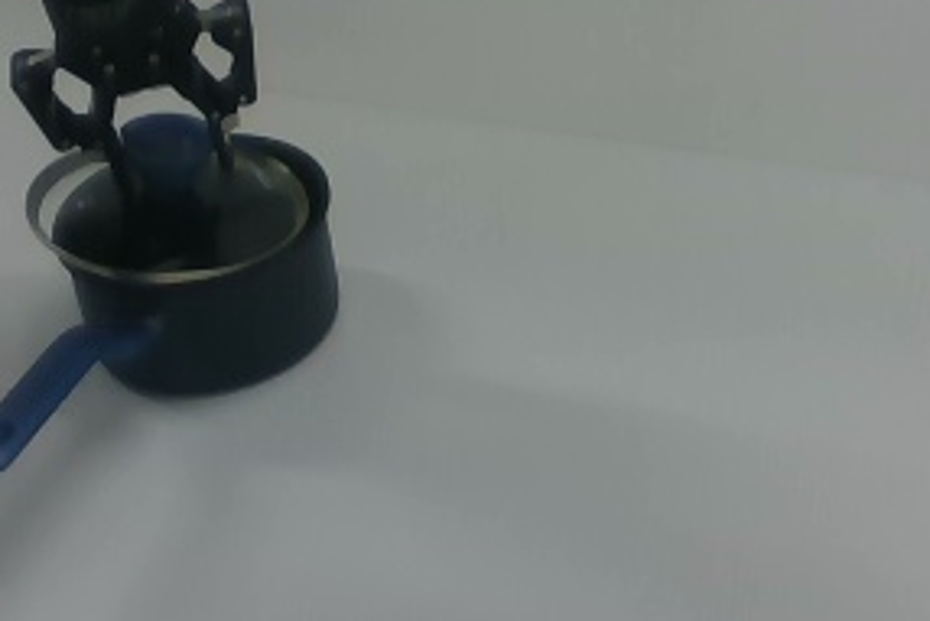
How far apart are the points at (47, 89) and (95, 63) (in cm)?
3.3
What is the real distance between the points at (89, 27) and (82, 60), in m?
0.046
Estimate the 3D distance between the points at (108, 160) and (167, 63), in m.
0.083
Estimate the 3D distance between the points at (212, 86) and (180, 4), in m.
0.071
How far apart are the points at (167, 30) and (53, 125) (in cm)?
9.1
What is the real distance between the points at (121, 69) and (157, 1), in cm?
6.1
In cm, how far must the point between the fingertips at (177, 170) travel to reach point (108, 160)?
4.5
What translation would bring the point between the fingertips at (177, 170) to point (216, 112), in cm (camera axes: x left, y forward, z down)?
-2.7, -4.0, -3.3
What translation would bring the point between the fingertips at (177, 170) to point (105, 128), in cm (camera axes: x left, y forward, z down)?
3.7, -4.2, -2.4
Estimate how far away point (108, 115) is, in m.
1.126
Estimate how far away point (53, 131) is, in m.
1.134
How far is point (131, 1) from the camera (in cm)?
105.8
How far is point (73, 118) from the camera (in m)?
1.149
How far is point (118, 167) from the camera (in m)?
1.159
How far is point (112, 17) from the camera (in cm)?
106.0
